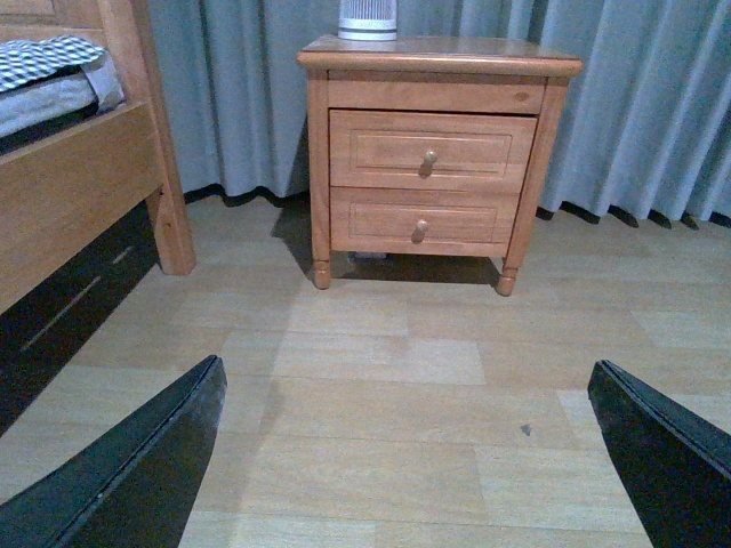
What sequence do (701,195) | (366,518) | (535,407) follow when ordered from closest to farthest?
(366,518)
(535,407)
(701,195)

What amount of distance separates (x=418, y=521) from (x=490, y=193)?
0.59 meters

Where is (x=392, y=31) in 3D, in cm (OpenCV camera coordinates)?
(5.3, -48.2, 87.5)

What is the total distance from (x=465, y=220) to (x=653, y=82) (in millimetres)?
651

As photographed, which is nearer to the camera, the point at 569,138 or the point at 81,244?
the point at 81,244

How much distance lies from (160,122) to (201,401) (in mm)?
889

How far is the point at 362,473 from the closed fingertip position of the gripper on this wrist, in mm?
591

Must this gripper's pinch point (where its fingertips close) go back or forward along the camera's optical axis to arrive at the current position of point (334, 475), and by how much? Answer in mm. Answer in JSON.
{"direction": "forward", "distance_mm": 531}

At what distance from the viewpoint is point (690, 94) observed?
3.555ft

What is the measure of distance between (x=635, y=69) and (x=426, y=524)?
3.650 ft

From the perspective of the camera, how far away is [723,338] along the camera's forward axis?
90.3cm

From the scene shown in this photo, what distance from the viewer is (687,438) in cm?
7.4

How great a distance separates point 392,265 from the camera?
1136 mm

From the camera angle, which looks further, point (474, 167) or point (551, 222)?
point (551, 222)

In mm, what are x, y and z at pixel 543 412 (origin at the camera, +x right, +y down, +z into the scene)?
(289, 215, 738)

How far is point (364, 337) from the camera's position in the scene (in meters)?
0.90

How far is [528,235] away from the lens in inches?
35.99

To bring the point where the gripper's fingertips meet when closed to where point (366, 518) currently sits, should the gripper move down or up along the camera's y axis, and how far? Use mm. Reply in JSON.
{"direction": "down", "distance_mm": 284}

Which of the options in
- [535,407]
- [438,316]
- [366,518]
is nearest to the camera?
[366,518]

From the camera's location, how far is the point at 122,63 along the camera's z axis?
0.77 m

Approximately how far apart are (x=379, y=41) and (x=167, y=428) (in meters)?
0.93

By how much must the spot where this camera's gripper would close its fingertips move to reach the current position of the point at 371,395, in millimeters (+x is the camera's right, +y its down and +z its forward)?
(2, 171, 662)

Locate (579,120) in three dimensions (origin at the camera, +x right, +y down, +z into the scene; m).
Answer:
(0.528, -0.395, 1.115)

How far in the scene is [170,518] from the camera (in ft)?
0.26

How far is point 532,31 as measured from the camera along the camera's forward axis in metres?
1.01

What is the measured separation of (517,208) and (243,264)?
0.65m

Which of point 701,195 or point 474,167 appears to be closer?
point 474,167
